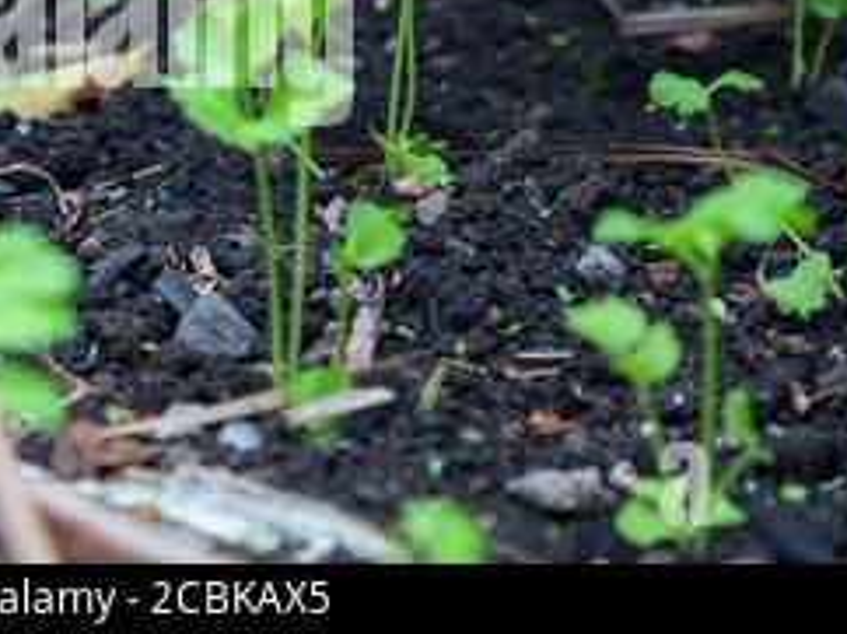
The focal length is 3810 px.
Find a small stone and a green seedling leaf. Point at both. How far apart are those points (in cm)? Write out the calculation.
Small stone: pixel (561, 492), depth: about 47.2 cm
Green seedling leaf: pixel (715, 222), depth: about 44.4 cm
Gap across the image: about 3.8 cm
Depth gap = 47.2 - 44.4 = 2.8 cm
Distance = sqrt(gap across the image^2 + depth gap^2) = sqrt(3.8^2 + 2.8^2) = 4.7 cm
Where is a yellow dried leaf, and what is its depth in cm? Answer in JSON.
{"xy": [33, 89], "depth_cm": 59.9}
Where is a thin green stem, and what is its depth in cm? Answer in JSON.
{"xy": [411, 5], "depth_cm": 55.4}
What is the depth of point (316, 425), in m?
0.483
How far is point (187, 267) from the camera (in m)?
0.530
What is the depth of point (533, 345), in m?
0.511
